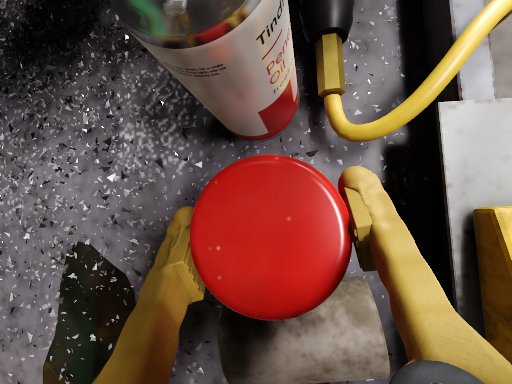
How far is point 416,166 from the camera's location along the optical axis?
19.3 centimetres

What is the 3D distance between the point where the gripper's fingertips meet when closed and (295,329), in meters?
0.067

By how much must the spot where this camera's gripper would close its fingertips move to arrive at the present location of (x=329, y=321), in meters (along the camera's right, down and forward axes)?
(0.032, 0.058, 0.013)

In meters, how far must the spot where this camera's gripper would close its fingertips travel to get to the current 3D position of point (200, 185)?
0.105

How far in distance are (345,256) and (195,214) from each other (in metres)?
0.059

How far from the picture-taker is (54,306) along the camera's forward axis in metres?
0.243

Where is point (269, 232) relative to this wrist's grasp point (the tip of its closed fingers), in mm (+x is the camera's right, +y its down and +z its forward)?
(-3, 4, -32)

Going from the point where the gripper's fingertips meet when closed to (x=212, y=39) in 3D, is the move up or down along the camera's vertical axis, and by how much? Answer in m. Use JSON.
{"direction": "up", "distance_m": 0.062}

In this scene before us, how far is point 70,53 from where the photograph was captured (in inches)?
10.23

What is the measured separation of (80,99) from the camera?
253 mm

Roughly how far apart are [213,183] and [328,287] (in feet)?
0.189

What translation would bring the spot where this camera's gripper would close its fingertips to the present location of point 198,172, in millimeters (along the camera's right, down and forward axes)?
(-55, -27, 90)

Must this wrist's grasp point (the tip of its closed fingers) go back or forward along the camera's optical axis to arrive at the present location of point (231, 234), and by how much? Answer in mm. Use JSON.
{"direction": "back", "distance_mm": 30}

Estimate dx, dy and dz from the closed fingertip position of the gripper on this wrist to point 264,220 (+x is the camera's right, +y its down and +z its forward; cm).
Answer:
(-0.5, 0.0, -3.2)

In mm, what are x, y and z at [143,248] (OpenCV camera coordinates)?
(-94, 47, 230)

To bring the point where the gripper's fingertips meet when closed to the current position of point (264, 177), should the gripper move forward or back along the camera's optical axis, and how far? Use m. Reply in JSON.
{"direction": "back", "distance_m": 0.030}

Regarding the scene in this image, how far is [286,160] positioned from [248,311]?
58mm

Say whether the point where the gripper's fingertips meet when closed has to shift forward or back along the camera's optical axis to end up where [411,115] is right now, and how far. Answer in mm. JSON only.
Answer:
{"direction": "forward", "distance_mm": 20}

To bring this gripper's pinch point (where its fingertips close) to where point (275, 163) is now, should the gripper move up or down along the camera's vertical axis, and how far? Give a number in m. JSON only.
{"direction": "up", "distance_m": 0.022}

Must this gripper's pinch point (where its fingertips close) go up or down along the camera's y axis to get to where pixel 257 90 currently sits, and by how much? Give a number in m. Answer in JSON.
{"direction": "up", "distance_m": 0.061}
